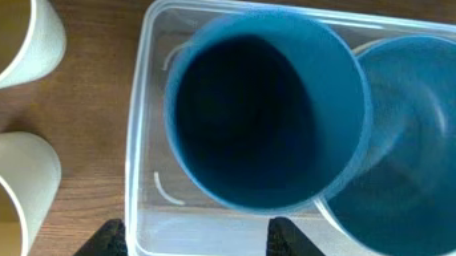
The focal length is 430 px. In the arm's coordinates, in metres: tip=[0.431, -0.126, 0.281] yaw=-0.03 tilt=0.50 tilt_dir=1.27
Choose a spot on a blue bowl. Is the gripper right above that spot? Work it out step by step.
Blue bowl: pixel (423, 199)
Spot straight below the gripper: (151, 133)
Error right in the image: about 0.230 m
Error up in the image: about -0.053 m
Image right, in the arm's axes = (cos(yaw), sin(yaw)) = (cos(-0.03), sin(-0.03)) = (1.000, -0.030)
Image up, in the arm's axes = (-sin(yaw), cos(yaw)) = (0.030, 1.000)
Move = error right * image right + error up * image up = 0.230 * (1.000, -0.030) + (-0.053) * (0.030, 1.000) = (0.228, -0.060) m
Target = tip + move = (0.431, -0.126) + (0.228, -0.060) = (0.659, -0.186) m
Length of the move = sqrt(0.228^2 + (-0.060)^2) = 0.236 m
Lined up (within 0.02 m)? 0.236 >= 0.02, so no
